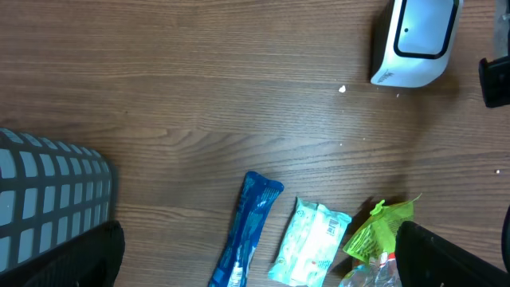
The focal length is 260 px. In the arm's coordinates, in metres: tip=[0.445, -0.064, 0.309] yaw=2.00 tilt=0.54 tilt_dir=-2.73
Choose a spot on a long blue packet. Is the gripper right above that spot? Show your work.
Long blue packet: at (263, 190)
Spot straight below the gripper: (252, 183)
Offset right in the picture ≈ 0.016 m
Offset up in the picture ≈ -0.007 m
Picture right, in the arm's axes = (cos(yaw), sin(yaw)) = (cos(2.00), sin(2.00)) = (-0.416, 0.909)
Picture up, in the arm's axes = (-sin(yaw), cos(yaw)) = (-0.909, -0.416)
Move = offset right × picture right + offset up × picture up = 0.016 × (-0.416, 0.909) + (-0.007) × (-0.909, -0.416) = (0.000, 0.017) m
Target = tip + move = (0.445, -0.064) + (0.000, 0.017) = (0.445, -0.047) m
Length of the move = √(0.000² + 0.017²) = 0.017 m
Lined up (within 0.02 m)? 0.017 < 0.02, so yes
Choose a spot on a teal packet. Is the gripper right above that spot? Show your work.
Teal packet: at (317, 226)
Spot straight below the gripper: (252, 183)
Offset right in the picture ≈ 0.095 m
Offset up in the picture ≈ -0.059 m
Picture right, in the arm's axes = (cos(yaw), sin(yaw)) = (cos(2.00), sin(2.00)) = (-0.416, 0.909)
Picture up, in the arm's axes = (-sin(yaw), cos(yaw)) = (-0.909, -0.416)
Move = offset right × picture right + offset up × picture up = 0.095 × (-0.416, 0.909) + (-0.059) × (-0.909, -0.416) = (0.014, 0.111) m
Target = tip + move = (0.445, -0.064) + (0.014, 0.111) = (0.459, 0.047) m
Length of the move = √(0.014² + 0.111²) = 0.112 m
Lined up (within 0.02 m)? 0.112 ≥ 0.02, so no
